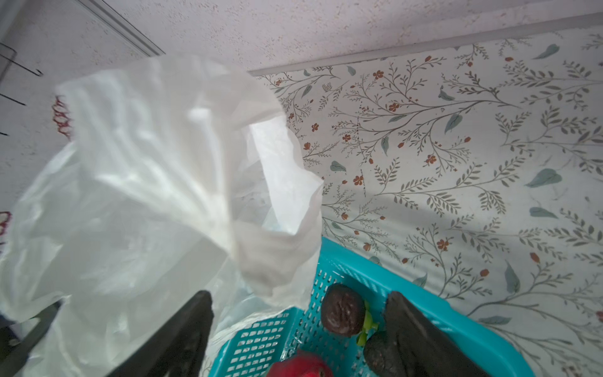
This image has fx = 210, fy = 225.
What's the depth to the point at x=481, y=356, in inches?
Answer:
7 in
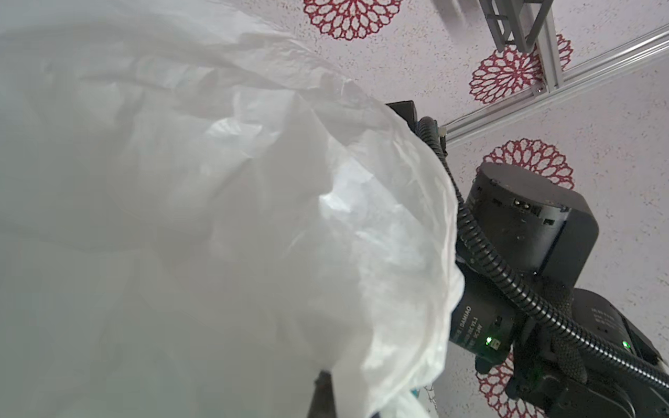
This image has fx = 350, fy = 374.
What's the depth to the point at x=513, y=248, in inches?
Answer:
8 in
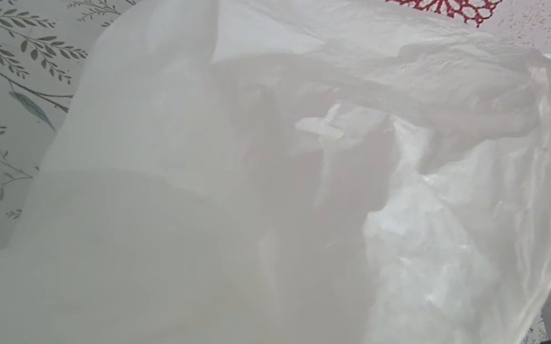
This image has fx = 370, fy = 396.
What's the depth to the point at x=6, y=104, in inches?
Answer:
13 in
